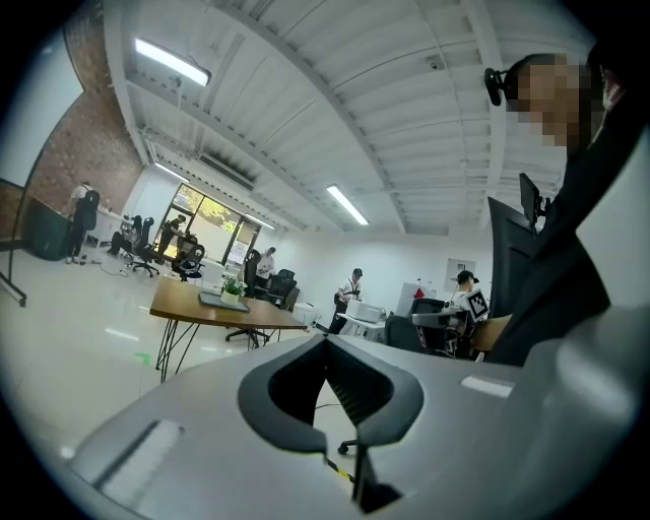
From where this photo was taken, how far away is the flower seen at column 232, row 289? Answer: Somewhere near 37.1 in.
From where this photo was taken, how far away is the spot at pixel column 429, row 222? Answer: Somewhere near 112.2 in.
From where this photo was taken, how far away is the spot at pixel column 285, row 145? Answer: Somewhere near 83.1 in.
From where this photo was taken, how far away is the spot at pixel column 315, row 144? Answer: Somewhere near 77.0 in.
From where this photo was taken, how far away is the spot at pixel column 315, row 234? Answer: Somewhere near 203.1 in.
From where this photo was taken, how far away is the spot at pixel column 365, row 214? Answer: Somewhere near 136.6 in.
